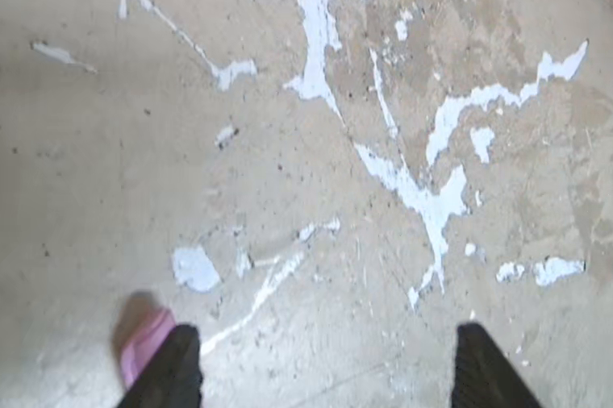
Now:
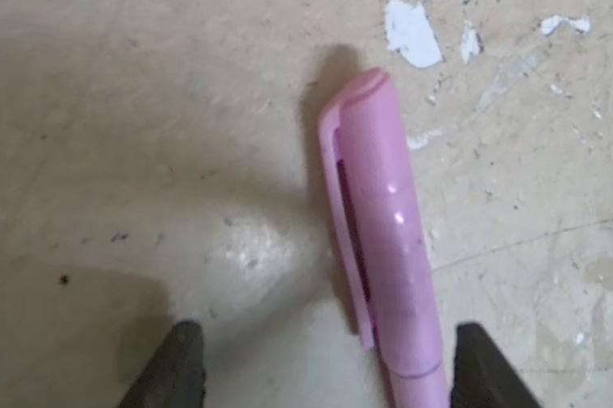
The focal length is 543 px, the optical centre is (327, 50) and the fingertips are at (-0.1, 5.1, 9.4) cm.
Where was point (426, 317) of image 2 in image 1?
out of view
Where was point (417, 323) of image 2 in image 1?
out of view
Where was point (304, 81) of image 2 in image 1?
[111, 324]
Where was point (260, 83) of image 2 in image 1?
[76, 336]
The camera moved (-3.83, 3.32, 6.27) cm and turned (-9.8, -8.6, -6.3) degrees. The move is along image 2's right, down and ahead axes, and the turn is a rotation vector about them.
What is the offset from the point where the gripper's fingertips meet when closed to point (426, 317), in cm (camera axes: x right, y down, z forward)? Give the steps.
In image 1: out of view, so can't triangulate
Depth by eye ~ 10.9 cm
Right of the camera ~ 2.0 cm
Down from the camera ~ 5.0 cm
From the fingertips = (right, down, depth) - fingertips = (2.0, 5.0, 10.9) - (-0.1, 5.1, 9.4) = (2.1, -0.1, 1.5) cm
Between the fingers? maybe
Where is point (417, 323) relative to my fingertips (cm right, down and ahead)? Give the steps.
In image 1: out of view, so can't triangulate
Depth by eye ~ 10.8 cm
Right of the camera ~ 1.8 cm
Down from the camera ~ 5.1 cm
From the fingertips = (right, down, depth) - fingertips = (1.8, 5.1, 10.8) - (-0.1, 5.1, 9.4) = (1.9, 0.0, 1.4) cm
Between the fingers? maybe
